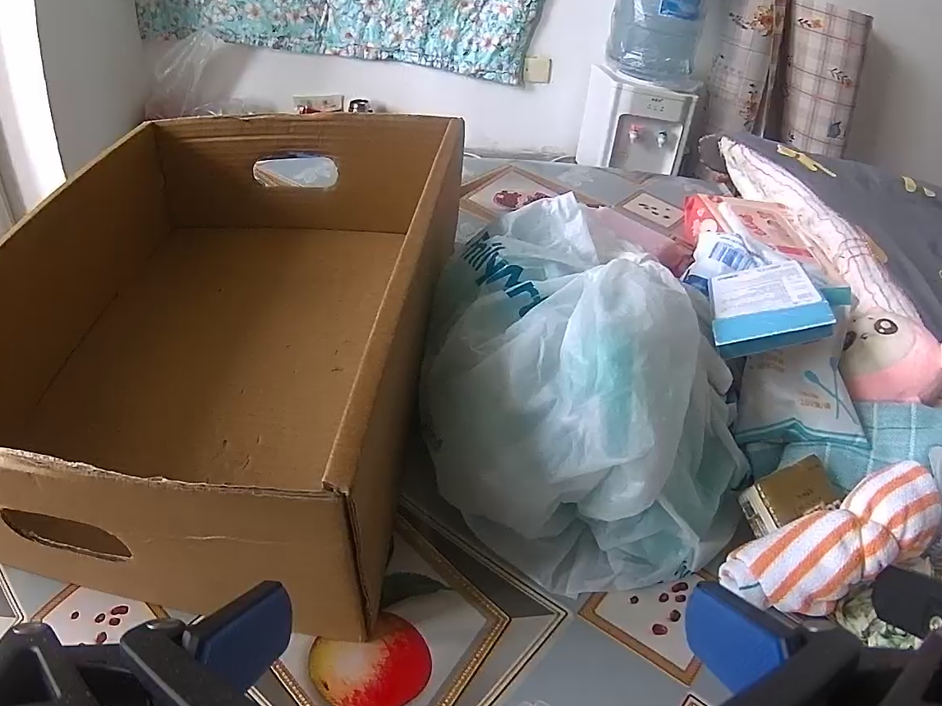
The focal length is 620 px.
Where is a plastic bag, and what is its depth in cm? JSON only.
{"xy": [581, 445], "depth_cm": 27.8}
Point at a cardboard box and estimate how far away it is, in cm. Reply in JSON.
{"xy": [161, 397], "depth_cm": 37.7}
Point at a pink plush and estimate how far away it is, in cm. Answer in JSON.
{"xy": [895, 360], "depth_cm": 35.7}
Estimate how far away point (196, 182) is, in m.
0.485
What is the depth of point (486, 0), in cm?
151.8
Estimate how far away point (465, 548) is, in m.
0.346
